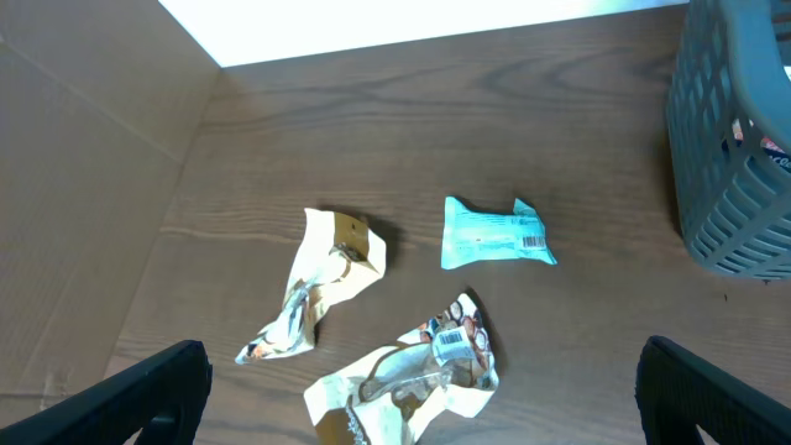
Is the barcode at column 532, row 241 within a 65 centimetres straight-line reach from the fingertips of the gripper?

yes

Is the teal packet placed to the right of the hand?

yes

